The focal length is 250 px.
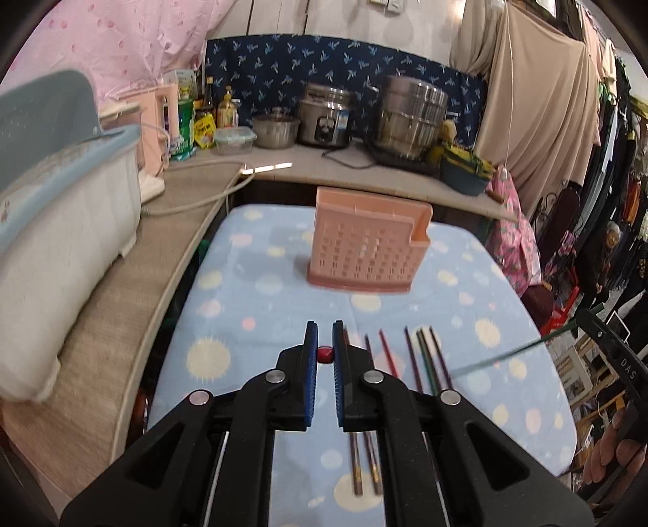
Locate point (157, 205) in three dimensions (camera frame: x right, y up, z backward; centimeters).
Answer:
(-34.2, 11.7, -41.8)

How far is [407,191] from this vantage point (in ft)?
2.38

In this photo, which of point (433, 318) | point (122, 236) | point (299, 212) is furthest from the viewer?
point (299, 212)

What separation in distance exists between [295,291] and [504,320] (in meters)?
0.41

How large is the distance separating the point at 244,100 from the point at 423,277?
3.820 ft

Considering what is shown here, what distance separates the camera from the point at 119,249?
275 millimetres

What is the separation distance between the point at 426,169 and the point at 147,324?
1002 mm

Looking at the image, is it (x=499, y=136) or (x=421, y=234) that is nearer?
(x=421, y=234)

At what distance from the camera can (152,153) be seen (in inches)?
18.96

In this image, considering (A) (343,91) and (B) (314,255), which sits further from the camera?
(A) (343,91)

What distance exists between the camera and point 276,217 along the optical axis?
1.825ft

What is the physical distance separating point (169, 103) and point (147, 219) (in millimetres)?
320

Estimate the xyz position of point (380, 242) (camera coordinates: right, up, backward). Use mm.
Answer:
(81, 30, -353)

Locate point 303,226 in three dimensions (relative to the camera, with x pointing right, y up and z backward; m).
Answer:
(-0.046, 0.079, -0.543)

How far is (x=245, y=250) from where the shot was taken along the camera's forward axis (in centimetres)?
45.4

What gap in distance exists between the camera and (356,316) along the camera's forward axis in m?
0.37

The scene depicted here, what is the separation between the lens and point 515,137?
0.93 meters

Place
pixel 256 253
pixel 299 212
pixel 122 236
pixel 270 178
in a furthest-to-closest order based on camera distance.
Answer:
pixel 270 178, pixel 299 212, pixel 256 253, pixel 122 236

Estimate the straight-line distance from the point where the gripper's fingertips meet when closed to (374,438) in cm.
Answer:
20.6

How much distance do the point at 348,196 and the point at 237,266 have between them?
0.22 metres

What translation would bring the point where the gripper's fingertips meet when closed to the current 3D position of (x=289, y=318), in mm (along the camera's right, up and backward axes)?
(-51, -46, -223)

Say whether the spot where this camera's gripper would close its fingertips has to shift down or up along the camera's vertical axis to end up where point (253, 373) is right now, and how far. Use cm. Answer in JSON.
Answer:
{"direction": "down", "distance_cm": 10.3}

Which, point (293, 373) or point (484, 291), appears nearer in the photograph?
point (293, 373)

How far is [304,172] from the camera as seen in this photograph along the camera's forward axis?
705 mm

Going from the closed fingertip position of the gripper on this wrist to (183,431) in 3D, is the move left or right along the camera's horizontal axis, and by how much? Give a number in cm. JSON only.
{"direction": "left", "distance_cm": 3.7}

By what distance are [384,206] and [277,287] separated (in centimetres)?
21.6

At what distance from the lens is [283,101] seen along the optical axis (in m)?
1.02
